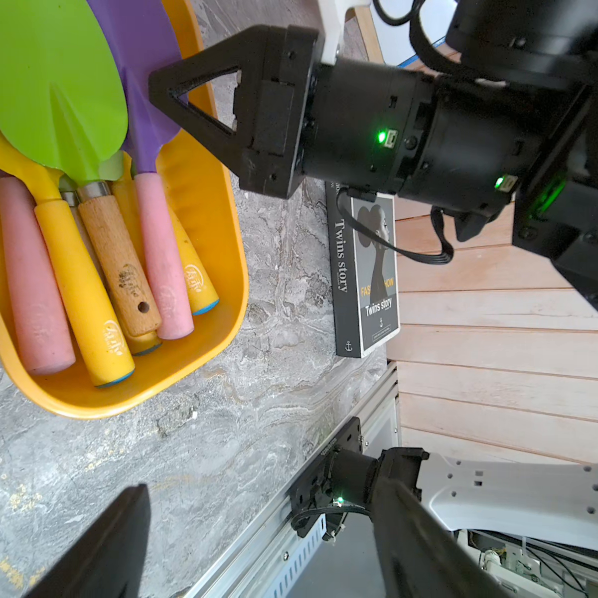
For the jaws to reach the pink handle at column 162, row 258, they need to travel 2.6 inches left, 0.6 inches up and 5.8 inches forward.
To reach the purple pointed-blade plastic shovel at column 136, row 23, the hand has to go left.
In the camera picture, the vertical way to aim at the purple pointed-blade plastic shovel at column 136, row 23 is up.
